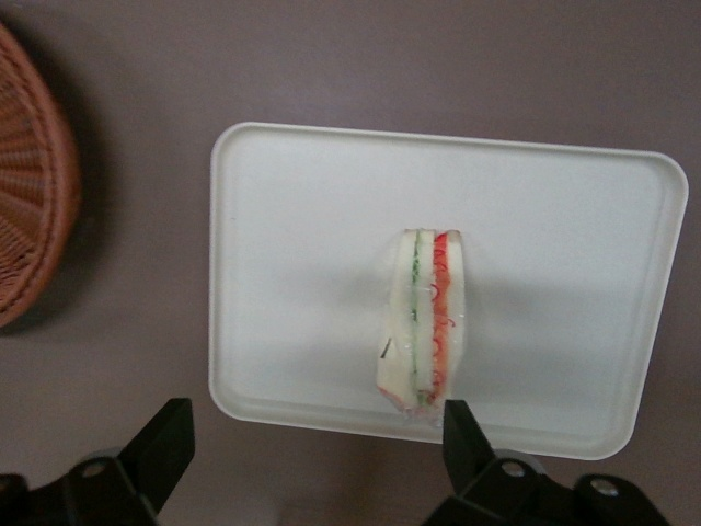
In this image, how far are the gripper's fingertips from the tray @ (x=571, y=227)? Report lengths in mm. 277
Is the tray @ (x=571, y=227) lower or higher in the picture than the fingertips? higher
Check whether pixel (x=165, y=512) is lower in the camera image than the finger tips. yes
